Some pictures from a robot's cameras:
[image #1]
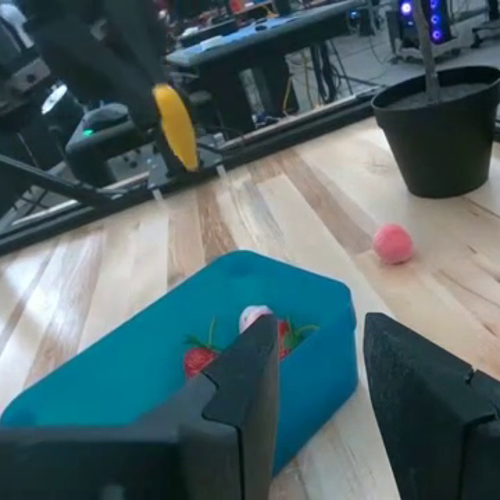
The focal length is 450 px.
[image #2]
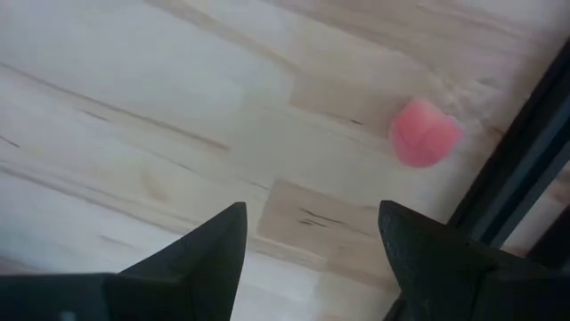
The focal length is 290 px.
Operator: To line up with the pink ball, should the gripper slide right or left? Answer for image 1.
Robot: Right
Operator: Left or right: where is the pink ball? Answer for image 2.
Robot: Right
